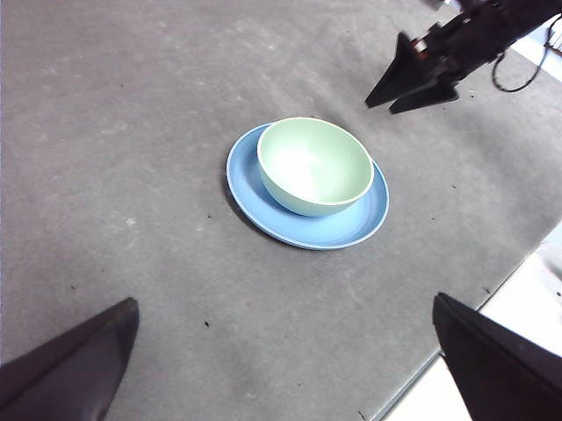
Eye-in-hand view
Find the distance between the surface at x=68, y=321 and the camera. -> 13.5 inches
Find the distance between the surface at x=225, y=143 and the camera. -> 20.3 inches
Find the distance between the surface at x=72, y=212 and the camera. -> 16.0 inches
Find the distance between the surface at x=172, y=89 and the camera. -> 21.9 inches
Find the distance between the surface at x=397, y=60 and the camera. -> 19.4 inches
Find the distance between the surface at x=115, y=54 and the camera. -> 22.7 inches
